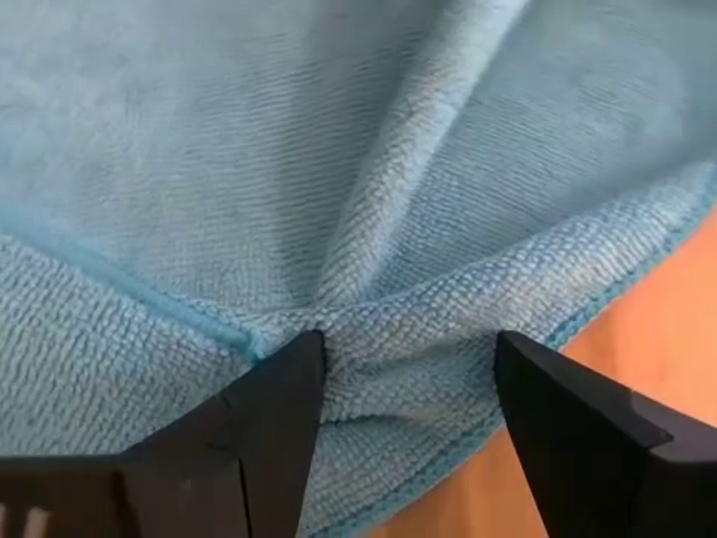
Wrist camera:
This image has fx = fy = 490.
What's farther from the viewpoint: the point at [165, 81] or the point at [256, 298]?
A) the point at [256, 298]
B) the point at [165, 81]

B

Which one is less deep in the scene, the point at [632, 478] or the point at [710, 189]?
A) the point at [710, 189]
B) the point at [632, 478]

B

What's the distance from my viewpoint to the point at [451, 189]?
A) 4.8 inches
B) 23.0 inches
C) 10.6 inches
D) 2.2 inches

A

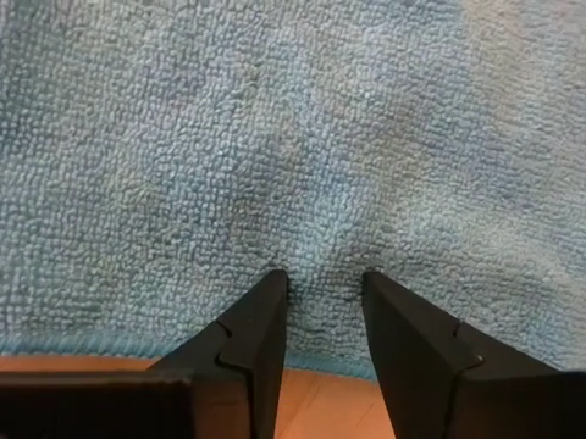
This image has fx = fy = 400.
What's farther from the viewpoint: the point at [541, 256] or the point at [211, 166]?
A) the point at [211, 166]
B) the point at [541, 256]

B

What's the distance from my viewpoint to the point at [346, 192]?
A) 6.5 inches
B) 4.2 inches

B

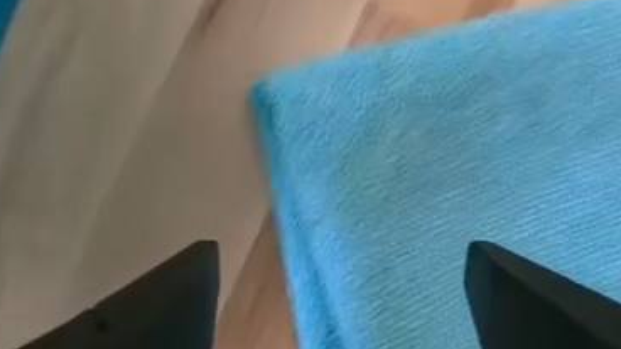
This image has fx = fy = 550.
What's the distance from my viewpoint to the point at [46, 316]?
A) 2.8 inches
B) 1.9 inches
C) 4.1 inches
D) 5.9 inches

D

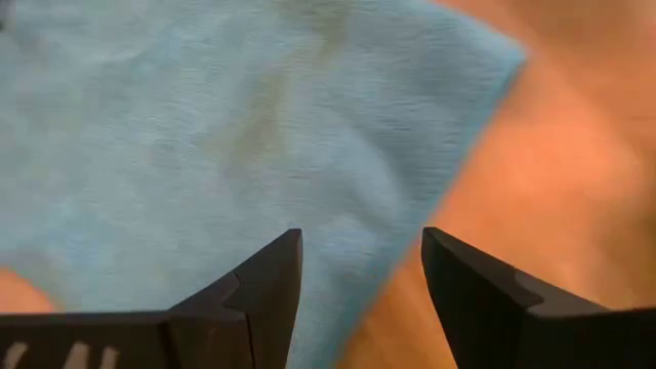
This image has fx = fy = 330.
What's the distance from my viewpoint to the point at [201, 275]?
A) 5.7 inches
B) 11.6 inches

A

